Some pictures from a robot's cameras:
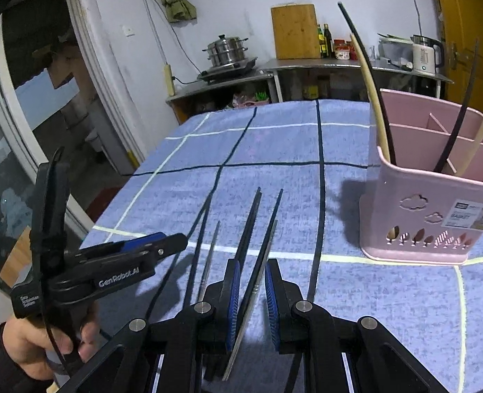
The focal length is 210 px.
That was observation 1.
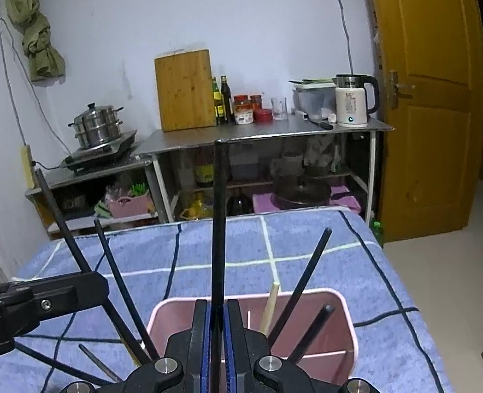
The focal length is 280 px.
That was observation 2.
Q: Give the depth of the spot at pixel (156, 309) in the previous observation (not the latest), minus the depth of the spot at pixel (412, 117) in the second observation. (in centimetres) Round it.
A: -103 cm
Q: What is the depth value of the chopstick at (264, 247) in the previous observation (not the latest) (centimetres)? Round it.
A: 23 cm
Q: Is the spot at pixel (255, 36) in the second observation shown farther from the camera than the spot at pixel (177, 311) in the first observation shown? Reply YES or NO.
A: YES
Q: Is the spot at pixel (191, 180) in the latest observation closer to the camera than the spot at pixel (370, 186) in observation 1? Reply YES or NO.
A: NO
